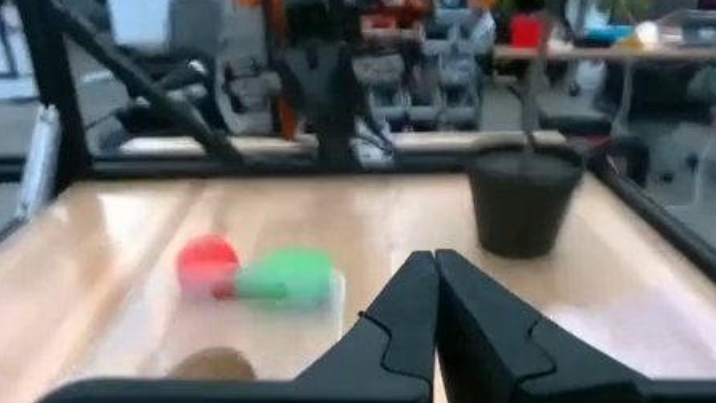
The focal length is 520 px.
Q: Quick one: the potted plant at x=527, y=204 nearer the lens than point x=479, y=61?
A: Yes
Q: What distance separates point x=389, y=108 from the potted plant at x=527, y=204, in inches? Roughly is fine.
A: ~71 inches
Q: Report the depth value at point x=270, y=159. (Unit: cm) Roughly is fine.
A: 72 centimeters from the camera.
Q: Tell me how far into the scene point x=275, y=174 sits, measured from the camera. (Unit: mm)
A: Close to 724 millimeters.
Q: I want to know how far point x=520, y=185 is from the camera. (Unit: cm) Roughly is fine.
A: I'd say 47 centimeters.
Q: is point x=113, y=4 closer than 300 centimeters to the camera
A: No
